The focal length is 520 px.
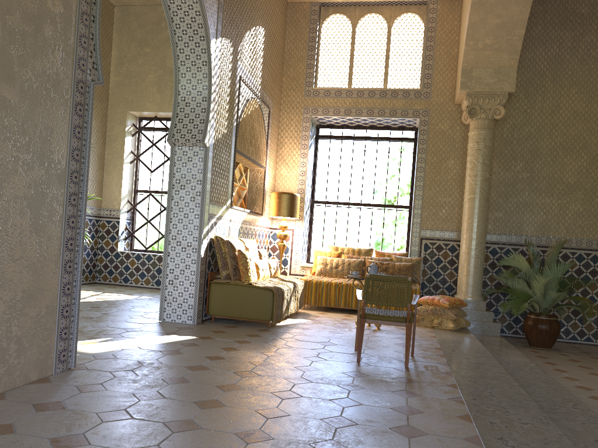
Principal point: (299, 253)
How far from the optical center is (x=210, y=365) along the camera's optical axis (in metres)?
6.22

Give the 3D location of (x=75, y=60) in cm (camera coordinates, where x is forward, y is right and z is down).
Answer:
(529, -229, -197)

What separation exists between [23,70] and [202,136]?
431 centimetres

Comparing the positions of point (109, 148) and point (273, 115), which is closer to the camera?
point (273, 115)

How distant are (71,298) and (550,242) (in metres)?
11.1

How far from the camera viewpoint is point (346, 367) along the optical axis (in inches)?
262

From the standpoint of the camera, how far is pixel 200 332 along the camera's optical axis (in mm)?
8322

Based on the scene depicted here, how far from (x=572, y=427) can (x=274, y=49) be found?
1064cm

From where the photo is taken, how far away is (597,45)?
12386mm

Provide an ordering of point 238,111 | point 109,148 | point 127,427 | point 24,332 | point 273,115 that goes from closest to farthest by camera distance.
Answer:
1. point 127,427
2. point 24,332
3. point 238,111
4. point 273,115
5. point 109,148

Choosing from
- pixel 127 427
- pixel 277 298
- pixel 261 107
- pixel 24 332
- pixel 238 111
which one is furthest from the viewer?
pixel 261 107

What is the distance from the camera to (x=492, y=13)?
36.0 feet

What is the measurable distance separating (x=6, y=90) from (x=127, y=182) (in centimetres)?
1088

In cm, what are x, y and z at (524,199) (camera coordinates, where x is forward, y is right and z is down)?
(1270, 554, -130)

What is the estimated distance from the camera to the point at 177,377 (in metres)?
5.57

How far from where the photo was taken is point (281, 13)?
13260mm

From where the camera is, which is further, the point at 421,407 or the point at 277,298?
the point at 277,298

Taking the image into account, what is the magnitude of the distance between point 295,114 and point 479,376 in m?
9.18

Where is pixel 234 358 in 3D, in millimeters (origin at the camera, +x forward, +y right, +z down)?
(6690, -835, 1368)

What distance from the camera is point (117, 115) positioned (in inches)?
582

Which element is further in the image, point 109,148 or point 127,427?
point 109,148

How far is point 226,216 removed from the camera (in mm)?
10258

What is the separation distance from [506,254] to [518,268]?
1101mm
